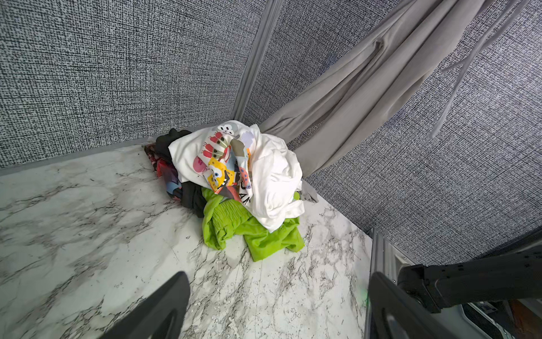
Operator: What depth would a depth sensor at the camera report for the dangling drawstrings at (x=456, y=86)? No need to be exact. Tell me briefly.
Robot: In this image, the depth of the dangling drawstrings at (x=456, y=86) is roughly 0.51 metres.
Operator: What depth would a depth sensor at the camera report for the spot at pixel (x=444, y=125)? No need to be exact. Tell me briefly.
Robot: In this image, the depth of the spot at pixel (x=444, y=125) is roughly 0.55 metres.
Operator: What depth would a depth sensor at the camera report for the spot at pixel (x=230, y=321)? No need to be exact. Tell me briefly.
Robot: In this image, the depth of the spot at pixel (x=230, y=321) is roughly 0.33 metres.
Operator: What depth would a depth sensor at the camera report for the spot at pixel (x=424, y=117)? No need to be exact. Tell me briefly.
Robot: In this image, the depth of the spot at pixel (x=424, y=117) is roughly 0.56 metres.
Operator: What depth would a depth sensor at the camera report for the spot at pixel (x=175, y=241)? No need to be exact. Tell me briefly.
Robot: In this image, the depth of the spot at pixel (x=175, y=241) is roughly 0.38 metres.
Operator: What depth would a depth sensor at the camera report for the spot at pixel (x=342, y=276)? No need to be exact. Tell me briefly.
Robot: In this image, the depth of the spot at pixel (x=342, y=276) is roughly 0.51 metres.
